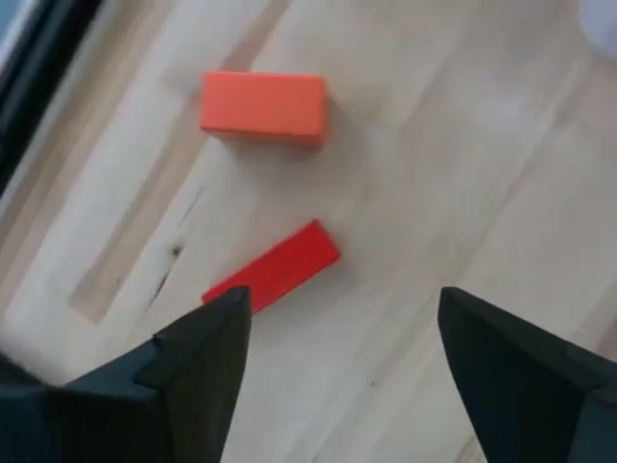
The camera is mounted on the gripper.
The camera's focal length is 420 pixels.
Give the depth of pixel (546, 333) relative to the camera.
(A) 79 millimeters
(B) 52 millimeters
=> A
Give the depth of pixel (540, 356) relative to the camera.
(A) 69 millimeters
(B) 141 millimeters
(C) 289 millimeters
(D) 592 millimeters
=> A
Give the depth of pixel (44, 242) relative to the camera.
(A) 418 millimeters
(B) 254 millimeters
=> B
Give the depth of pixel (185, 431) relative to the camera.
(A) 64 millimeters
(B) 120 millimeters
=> A
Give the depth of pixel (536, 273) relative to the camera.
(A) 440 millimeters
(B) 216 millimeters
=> B
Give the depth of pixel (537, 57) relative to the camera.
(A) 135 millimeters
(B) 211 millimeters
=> B
